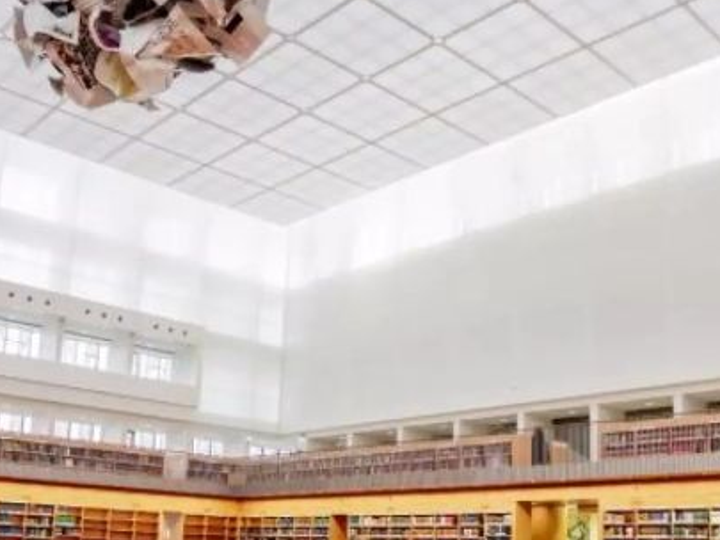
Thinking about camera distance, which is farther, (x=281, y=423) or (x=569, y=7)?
(x=281, y=423)

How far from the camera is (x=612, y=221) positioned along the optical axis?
21.0m

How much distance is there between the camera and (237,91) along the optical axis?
69.5 ft

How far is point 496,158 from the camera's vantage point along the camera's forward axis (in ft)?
77.4

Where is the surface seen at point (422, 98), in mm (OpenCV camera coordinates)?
(1194, -3327, 21355)

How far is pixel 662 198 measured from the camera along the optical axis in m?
20.3

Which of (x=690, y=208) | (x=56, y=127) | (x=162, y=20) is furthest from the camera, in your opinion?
(x=56, y=127)

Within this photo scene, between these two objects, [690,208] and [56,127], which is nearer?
[690,208]

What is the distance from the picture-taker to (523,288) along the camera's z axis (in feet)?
72.9

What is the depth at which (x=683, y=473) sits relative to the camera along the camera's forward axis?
15245 millimetres

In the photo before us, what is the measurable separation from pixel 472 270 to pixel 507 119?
3.31 m

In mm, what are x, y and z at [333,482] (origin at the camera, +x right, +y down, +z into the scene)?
(-508, 3973, 20458)

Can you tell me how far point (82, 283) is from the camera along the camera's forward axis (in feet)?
81.1

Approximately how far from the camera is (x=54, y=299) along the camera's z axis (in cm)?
2390

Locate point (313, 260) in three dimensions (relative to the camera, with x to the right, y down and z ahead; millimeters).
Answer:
(-1193, -249, 27930)

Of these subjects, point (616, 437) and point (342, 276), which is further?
point (342, 276)

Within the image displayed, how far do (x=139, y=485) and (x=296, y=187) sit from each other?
8.53m

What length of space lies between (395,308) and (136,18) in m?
17.7

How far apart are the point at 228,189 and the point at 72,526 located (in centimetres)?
963

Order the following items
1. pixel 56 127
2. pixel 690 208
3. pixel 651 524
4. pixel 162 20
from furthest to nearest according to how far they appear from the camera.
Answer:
pixel 56 127, pixel 690 208, pixel 651 524, pixel 162 20

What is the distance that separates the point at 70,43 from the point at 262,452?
2073 centimetres

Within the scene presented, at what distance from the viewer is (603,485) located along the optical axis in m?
16.3

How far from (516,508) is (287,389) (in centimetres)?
1119
